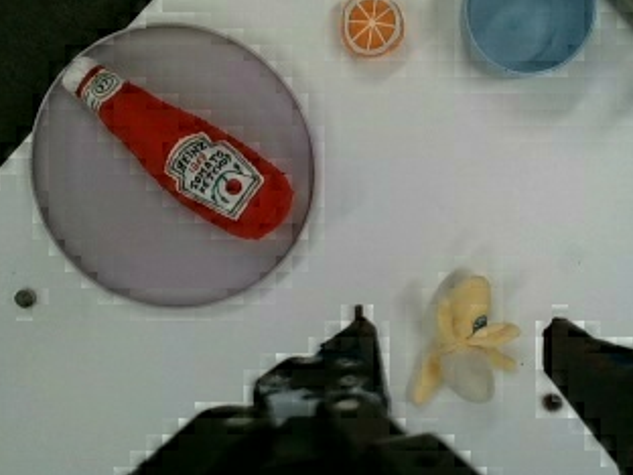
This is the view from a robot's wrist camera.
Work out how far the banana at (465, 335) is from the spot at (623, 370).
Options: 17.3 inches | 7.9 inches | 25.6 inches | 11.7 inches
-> 17.3 inches
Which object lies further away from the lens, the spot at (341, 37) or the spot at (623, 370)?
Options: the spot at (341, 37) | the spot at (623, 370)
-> the spot at (341, 37)
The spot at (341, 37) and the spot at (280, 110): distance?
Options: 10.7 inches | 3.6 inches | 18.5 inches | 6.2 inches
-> 3.6 inches
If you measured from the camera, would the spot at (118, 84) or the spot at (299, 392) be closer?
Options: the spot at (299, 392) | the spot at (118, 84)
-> the spot at (299, 392)
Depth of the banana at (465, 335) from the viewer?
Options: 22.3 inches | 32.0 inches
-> 22.3 inches
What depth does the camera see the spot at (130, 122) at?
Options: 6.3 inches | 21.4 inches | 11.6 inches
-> 21.4 inches
